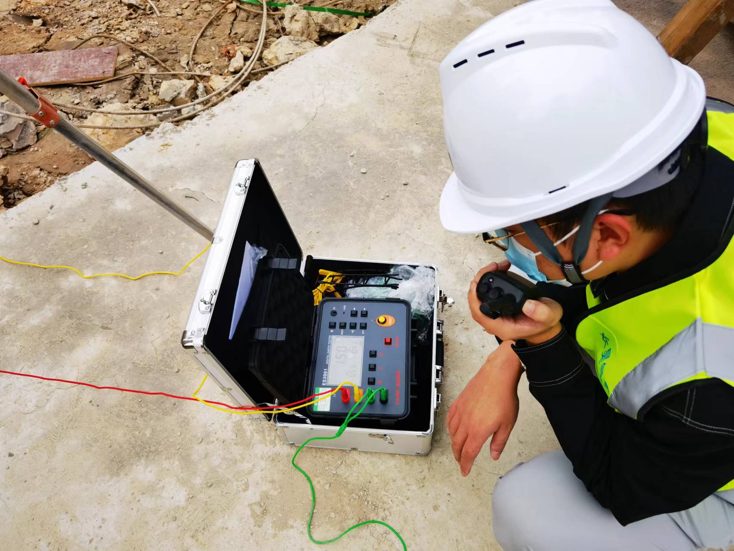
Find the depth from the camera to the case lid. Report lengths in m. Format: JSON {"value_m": 0.946}
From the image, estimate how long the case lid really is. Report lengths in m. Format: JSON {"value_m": 0.421}
